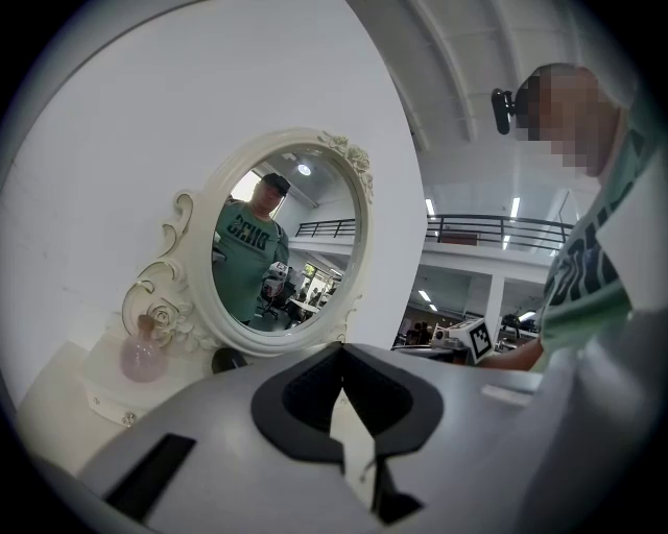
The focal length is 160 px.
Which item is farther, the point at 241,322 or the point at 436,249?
the point at 436,249

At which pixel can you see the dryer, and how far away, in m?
(228, 359), 0.258 m

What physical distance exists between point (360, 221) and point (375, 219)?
0.078 metres

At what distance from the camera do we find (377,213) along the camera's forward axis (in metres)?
0.629

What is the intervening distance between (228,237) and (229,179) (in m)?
0.120

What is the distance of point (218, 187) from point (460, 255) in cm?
340.1

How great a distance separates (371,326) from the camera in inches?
29.91

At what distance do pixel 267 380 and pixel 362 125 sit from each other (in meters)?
0.765

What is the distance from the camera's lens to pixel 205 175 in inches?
8.93

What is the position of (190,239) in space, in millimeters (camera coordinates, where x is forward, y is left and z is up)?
(225, 264, 49)

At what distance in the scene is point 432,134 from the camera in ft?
10.396

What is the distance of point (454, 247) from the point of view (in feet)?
8.617

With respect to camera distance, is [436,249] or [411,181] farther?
[436,249]

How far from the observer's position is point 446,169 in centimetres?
358.2

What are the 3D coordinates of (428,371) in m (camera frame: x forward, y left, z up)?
(0.063, -0.046, -0.052)

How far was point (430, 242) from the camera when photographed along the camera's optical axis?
3.012 m

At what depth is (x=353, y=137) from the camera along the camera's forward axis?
1.543ft

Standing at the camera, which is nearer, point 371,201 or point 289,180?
point 289,180
